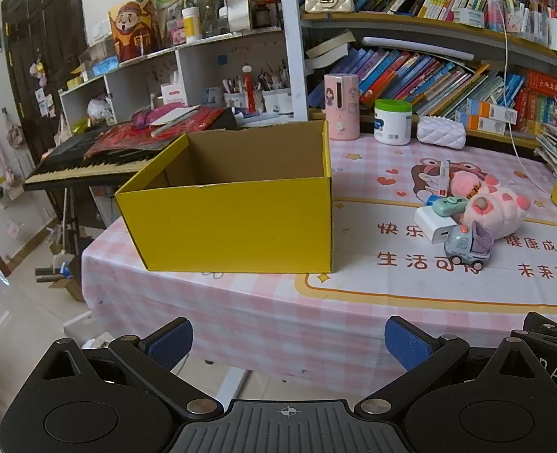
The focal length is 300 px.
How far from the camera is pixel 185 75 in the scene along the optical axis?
906 millimetres

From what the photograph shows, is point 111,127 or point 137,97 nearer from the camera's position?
point 111,127

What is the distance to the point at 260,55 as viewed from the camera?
1.000 m

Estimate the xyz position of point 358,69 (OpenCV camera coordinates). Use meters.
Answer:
(0.223, -0.452, 0.744)

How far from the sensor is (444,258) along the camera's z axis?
33.0 cm

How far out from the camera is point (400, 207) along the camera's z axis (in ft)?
1.430

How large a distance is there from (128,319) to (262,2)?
0.919m

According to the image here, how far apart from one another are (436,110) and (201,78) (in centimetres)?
80.9

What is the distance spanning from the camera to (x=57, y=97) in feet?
4.682

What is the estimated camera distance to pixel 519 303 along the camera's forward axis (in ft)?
0.822

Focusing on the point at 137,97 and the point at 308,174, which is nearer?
the point at 308,174

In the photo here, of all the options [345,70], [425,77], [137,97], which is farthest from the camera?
[137,97]

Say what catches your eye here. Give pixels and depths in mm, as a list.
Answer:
- truck (468, 246): 301 mm
- keyboard (90, 160): 841 mm
- open yellow cardboard box (233, 220): 308 mm

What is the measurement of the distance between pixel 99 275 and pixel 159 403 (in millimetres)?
478

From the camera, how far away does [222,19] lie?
31.43 inches

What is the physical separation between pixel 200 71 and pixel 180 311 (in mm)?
919

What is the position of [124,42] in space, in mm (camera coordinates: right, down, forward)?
(-557, -669, 812)

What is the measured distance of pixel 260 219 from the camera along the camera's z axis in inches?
11.91
